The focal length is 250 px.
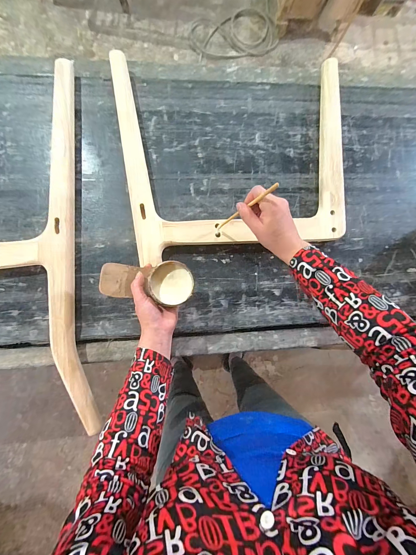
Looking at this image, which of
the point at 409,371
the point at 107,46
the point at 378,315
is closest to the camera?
the point at 409,371

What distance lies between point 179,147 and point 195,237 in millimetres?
220

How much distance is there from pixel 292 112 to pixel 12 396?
1.580m

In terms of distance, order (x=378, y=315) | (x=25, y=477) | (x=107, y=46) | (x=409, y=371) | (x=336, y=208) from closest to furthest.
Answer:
(x=409, y=371), (x=378, y=315), (x=336, y=208), (x=25, y=477), (x=107, y=46)

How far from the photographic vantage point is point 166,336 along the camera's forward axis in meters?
0.428

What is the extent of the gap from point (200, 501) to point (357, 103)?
2.728ft

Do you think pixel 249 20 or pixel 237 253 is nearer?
pixel 237 253

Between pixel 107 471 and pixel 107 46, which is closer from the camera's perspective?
pixel 107 471

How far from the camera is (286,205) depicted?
1.271ft

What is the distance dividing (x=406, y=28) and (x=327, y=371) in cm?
194.6

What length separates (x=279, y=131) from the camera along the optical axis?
599mm

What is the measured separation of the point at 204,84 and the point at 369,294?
58.9cm

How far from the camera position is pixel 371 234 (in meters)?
0.606

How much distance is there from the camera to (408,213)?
0.620m

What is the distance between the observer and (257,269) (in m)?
0.578

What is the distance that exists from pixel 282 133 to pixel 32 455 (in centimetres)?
161.4

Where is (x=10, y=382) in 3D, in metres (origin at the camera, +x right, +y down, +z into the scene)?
(-0.926, 0.496, 1.166)

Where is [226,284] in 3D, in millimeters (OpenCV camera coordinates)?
(43, 18, 571)

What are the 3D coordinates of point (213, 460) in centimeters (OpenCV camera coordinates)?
(0.6, 20.7, 27.4)

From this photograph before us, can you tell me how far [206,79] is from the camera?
60.8 cm

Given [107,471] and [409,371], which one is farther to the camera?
[107,471]

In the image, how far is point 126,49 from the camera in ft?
4.274

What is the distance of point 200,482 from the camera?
23.6cm
